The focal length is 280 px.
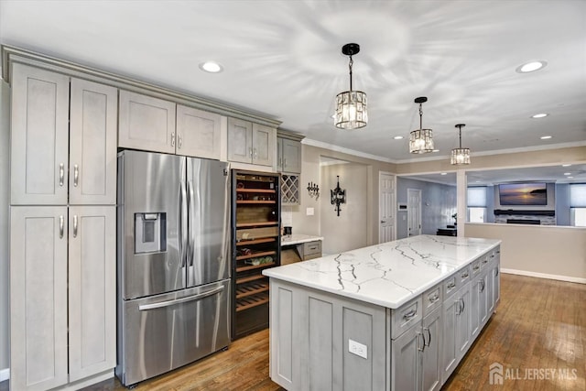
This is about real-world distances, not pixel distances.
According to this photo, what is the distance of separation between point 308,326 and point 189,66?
212cm

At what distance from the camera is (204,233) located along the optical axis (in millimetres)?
2641

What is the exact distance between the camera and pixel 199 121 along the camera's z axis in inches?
111

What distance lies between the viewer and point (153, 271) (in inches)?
91.4

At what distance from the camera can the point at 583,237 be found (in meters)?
5.05

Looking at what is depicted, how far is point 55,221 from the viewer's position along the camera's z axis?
2.04m

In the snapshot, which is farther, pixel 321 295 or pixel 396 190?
pixel 396 190

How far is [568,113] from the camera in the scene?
331cm

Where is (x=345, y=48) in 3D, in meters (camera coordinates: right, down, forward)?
(0.36, -1.00, 1.92)

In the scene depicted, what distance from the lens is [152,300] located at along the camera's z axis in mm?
2311

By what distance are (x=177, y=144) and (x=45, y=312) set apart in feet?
5.27

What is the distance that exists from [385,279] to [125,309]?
1.96 m

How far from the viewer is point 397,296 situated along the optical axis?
1.52 meters

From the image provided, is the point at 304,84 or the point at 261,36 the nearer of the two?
the point at 261,36

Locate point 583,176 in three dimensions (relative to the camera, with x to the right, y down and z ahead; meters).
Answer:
(8.84, -0.58, 8.62)

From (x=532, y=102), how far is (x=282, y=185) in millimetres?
3022

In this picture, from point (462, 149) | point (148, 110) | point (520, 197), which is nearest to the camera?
point (148, 110)

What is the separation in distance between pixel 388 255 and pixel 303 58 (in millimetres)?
1891

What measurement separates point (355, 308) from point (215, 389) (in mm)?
1405

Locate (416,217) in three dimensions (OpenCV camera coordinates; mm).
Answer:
(3640, 650, 8383)

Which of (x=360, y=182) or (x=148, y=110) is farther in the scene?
(x=360, y=182)

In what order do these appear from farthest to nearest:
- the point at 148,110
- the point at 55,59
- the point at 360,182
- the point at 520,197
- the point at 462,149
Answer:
1. the point at 520,197
2. the point at 360,182
3. the point at 462,149
4. the point at 148,110
5. the point at 55,59

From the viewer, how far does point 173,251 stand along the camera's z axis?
2.43m
